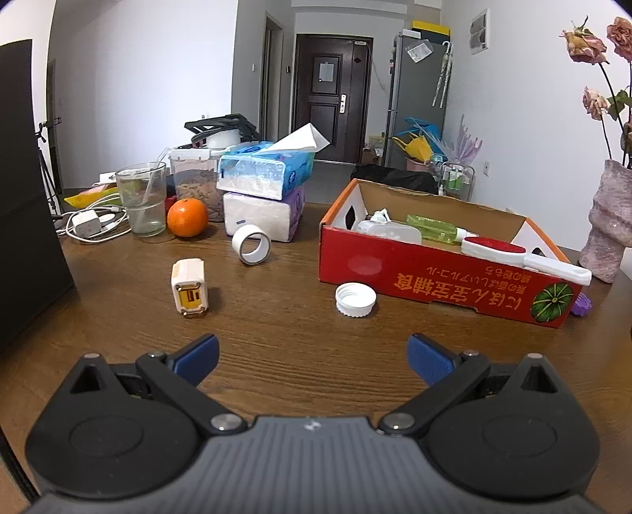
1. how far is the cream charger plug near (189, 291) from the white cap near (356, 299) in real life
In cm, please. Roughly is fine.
Close to 16 centimeters.
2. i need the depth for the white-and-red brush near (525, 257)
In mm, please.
307 millimeters from the camera.
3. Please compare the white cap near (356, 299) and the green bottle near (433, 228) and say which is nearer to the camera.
Going with the white cap.
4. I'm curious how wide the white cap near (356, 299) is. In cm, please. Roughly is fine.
Close to 4 centimeters.
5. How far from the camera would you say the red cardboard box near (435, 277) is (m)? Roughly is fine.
The red cardboard box near (435, 277) sits about 0.29 meters away.
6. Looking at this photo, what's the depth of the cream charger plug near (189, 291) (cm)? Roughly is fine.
Looks like 27 centimeters.
